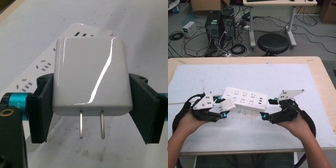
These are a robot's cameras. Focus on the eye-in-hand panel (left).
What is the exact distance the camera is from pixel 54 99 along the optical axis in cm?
9.4

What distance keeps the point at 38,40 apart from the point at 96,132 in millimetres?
241

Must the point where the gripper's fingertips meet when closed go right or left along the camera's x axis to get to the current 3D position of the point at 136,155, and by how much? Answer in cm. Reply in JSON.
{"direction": "right", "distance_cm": 5.2}

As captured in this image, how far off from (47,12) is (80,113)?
15.01 inches

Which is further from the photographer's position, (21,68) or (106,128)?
(21,68)

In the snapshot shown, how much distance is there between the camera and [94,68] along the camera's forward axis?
0.103 metres

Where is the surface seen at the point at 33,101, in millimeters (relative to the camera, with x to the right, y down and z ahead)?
(-25, 9, 74)

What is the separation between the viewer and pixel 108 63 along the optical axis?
0.105m

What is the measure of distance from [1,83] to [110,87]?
24.1 centimetres

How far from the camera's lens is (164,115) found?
0.075 meters

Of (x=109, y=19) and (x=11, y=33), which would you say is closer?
(x=109, y=19)

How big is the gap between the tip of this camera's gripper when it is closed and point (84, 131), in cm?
9.1

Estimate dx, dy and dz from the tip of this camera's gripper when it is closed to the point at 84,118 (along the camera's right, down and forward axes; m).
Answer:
(-0.003, 0.037, 0.086)

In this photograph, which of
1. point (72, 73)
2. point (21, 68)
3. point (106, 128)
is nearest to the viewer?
point (72, 73)

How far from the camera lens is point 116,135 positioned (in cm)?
17.9

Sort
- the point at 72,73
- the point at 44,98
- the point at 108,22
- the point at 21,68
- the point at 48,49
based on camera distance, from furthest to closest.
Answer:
the point at 108,22, the point at 21,68, the point at 48,49, the point at 72,73, the point at 44,98

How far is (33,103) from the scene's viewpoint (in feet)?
0.244

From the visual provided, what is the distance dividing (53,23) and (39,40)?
0.210 feet

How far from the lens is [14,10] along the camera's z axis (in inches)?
17.84

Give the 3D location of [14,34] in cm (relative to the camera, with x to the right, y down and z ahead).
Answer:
(-17.2, -12.2, 36.6)

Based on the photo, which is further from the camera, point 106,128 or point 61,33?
point 61,33

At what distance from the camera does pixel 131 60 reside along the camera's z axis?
24.5cm

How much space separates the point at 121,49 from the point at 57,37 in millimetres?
237

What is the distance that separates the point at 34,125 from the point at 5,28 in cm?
40.5

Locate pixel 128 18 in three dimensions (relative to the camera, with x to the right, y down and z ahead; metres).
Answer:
(0.091, -0.134, 0.315)

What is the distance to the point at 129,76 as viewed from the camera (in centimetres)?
10.5

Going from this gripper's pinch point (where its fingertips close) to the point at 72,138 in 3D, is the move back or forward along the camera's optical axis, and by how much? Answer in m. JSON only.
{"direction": "forward", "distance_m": 0.072}
